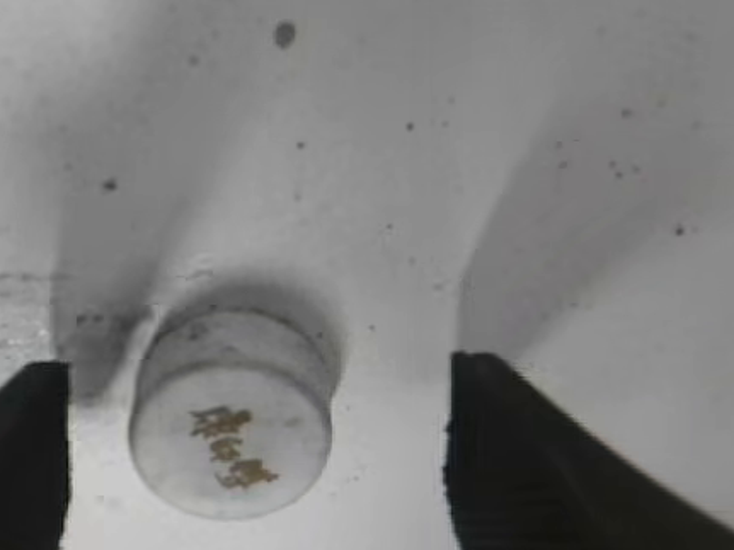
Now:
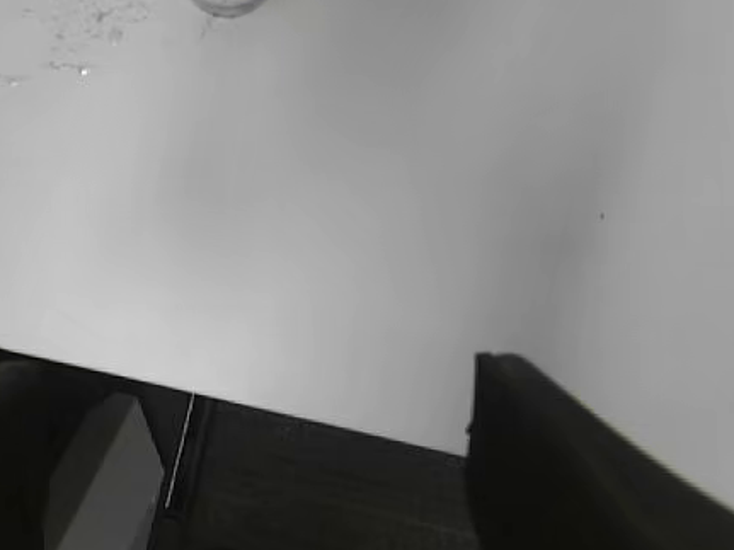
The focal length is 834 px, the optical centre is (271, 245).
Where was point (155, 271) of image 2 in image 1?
out of view
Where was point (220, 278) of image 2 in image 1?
out of view
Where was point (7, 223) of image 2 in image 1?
out of view
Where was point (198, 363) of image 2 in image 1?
out of view
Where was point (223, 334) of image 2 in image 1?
out of view
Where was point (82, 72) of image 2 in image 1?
out of view
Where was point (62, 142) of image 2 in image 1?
out of view
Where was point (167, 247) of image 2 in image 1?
out of view
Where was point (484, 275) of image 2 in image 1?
out of view
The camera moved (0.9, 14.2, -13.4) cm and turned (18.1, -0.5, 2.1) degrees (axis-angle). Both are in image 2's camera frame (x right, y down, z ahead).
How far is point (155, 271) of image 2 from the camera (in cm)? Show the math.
Match in image 1: out of view, so can't triangulate
Depth by eye: about 26.0 cm
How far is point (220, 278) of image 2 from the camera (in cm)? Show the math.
Match in image 1: out of view, so can't triangulate
Depth by eye: about 26.0 cm
